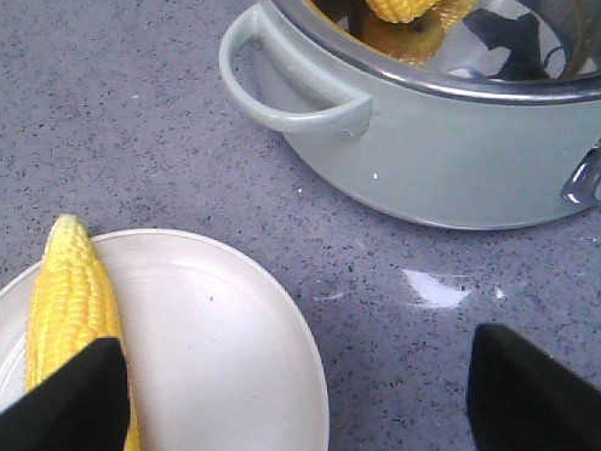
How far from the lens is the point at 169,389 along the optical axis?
31.7 cm

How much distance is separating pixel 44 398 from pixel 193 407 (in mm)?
232

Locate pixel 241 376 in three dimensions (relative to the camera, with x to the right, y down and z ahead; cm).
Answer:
(-3.1, 7.9, 31.6)

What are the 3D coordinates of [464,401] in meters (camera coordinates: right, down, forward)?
(0.084, 0.090, 0.310)

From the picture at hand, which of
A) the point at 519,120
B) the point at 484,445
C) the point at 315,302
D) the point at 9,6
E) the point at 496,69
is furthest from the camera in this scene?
the point at 9,6

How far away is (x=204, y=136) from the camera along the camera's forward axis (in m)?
0.388

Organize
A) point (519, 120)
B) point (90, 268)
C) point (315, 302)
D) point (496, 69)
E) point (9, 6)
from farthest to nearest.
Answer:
point (9, 6), point (496, 69), point (315, 302), point (90, 268), point (519, 120)

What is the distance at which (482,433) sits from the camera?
114 millimetres

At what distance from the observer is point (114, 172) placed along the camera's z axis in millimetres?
382

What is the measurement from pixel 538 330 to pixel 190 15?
0.312m

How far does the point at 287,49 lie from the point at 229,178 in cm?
13.1

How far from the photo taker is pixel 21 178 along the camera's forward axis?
0.386 meters

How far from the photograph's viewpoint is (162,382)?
0.319 metres

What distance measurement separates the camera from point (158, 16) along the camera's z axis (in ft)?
1.424

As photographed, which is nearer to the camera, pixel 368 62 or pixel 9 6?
pixel 368 62

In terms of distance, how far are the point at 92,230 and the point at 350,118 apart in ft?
0.636

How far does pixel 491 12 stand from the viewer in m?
0.375

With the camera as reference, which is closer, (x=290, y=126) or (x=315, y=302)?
(x=290, y=126)

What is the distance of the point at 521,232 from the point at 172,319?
0.666 feet

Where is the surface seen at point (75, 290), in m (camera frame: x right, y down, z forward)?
(-0.111, 0.032, 0.298)

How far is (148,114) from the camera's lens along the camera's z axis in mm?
399

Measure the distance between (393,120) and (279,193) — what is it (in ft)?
0.424

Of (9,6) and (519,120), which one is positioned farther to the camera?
(9,6)
